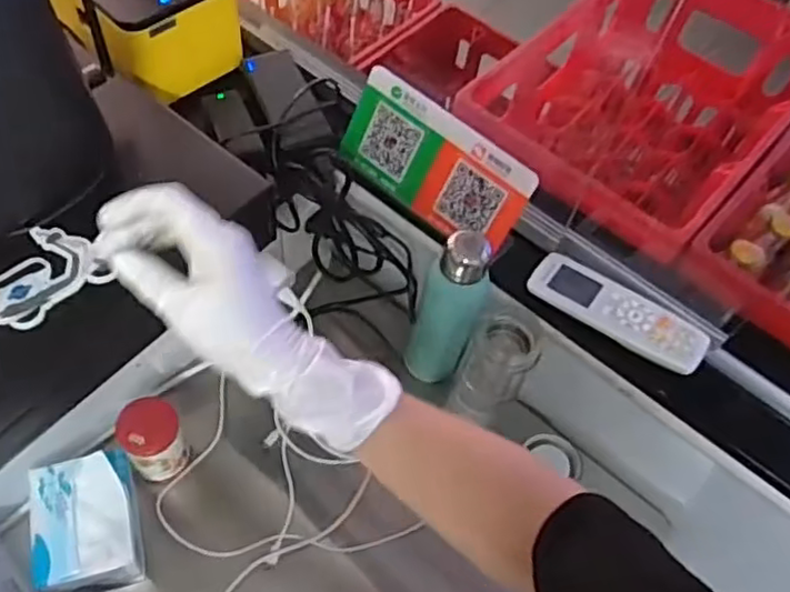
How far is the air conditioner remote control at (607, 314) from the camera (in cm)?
65.5
